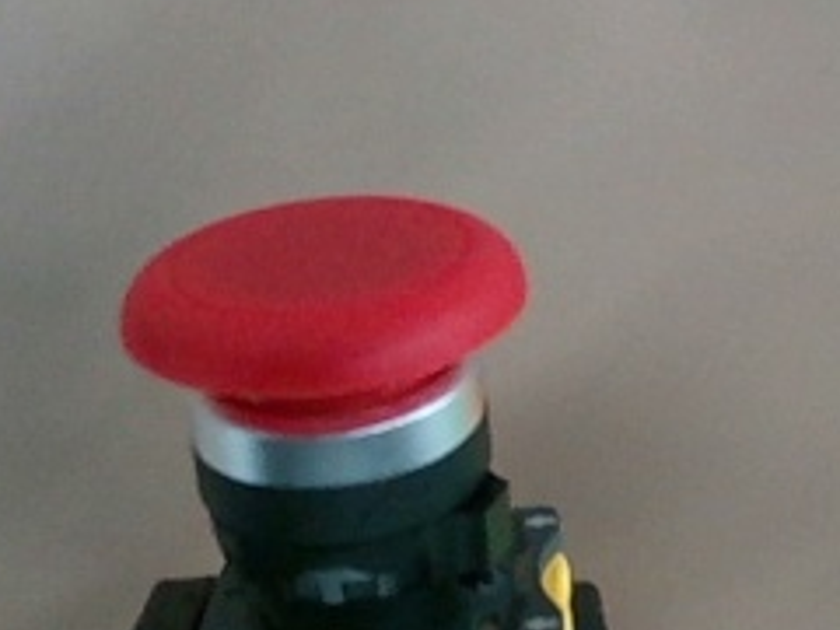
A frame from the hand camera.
1. Judging by the image, how wide do you think the red button is?
1. 8.1 cm
2. 3.8 cm
3. 17.2 cm
2
2. what depth is the red button at
1. 12.7 cm
2. 8.0 cm
3. 5.1 cm
1
